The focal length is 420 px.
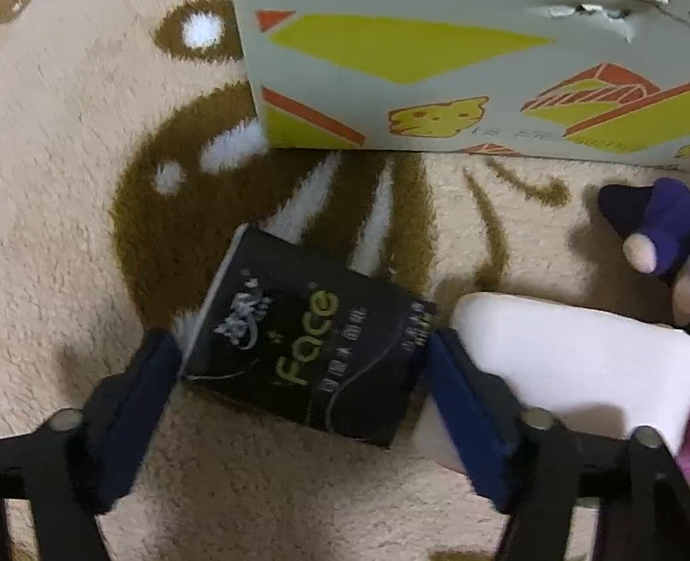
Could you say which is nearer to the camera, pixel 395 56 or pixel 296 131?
pixel 395 56

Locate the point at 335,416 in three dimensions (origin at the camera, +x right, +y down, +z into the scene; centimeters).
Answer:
(-0.2, 3.8, 11.3)

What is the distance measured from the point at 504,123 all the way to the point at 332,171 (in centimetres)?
6.0

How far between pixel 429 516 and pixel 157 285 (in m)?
0.122

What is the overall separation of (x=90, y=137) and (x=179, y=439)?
114 millimetres

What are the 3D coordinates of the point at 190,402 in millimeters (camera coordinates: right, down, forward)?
(-48, 40, 124)

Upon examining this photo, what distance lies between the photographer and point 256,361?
10.8 cm

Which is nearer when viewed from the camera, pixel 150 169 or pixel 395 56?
pixel 395 56

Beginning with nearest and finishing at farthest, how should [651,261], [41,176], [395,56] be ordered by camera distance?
[395,56]
[651,261]
[41,176]

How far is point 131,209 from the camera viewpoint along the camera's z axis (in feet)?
0.417

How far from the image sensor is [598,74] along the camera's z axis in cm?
8.0

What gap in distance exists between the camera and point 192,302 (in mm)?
126

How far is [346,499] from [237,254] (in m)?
0.088

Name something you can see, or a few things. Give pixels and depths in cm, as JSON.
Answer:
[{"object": "cardboard box", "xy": [442, 55], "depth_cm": 7.8}, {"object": "black tissue pack", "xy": [307, 360], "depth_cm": 11.1}, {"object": "pale soft block", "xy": [577, 380], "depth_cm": 9.5}]

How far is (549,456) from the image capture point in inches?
2.81

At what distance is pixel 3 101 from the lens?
131mm

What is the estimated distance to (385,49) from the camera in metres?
0.076

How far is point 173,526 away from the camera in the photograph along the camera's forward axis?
0.118 m
